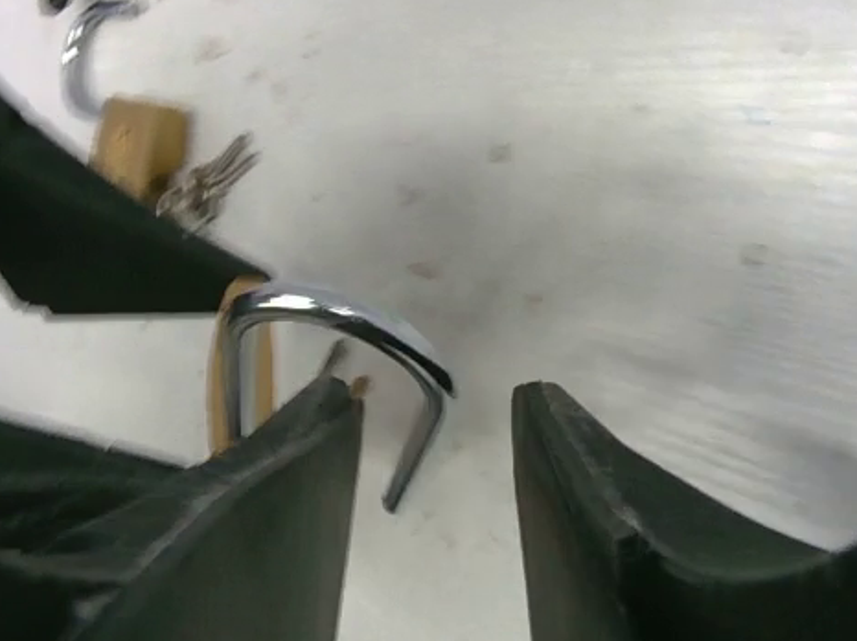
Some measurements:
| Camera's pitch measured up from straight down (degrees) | 44 |
